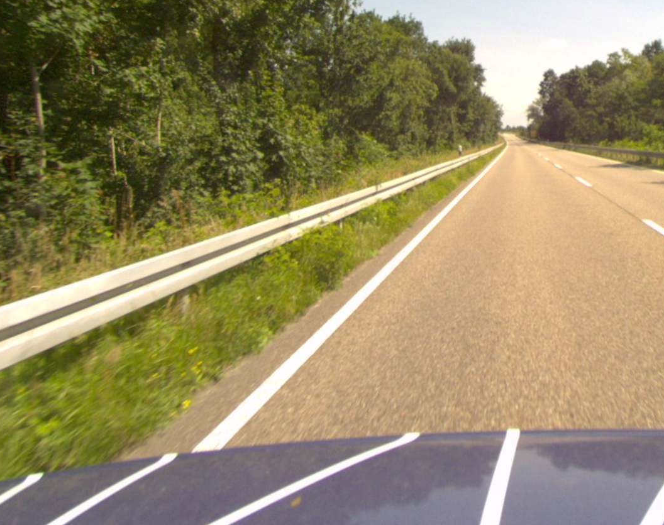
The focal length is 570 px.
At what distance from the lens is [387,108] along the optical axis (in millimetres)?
35581

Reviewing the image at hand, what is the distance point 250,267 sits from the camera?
6.01 m

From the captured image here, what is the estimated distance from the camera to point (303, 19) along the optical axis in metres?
12.1

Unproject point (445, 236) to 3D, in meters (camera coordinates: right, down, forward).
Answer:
(1.93, -0.40, 10.01)

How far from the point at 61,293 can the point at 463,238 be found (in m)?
5.39

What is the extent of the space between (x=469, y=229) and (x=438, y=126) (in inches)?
2320

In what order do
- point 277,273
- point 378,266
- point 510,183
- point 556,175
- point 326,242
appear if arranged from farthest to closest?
point 556,175, point 510,183, point 378,266, point 326,242, point 277,273

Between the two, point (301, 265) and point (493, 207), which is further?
point (493, 207)

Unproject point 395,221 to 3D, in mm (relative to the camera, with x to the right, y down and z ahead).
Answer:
(1087, -681, 10326)

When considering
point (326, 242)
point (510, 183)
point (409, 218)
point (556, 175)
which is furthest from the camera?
point (556, 175)

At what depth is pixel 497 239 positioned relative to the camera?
9.28m

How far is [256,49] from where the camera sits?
12.6m

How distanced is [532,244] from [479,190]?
930 cm

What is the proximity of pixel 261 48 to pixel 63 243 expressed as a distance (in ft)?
19.4

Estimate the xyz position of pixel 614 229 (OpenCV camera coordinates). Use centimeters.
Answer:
(477, -43, 916)

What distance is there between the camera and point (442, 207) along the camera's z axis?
14.2 m

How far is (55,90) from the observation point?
429 inches

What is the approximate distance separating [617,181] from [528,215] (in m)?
9.04

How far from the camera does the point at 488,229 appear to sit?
10329 mm

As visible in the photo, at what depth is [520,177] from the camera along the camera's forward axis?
2193 centimetres

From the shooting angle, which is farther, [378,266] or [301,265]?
[378,266]

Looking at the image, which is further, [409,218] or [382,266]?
[409,218]

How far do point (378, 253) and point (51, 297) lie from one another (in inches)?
144
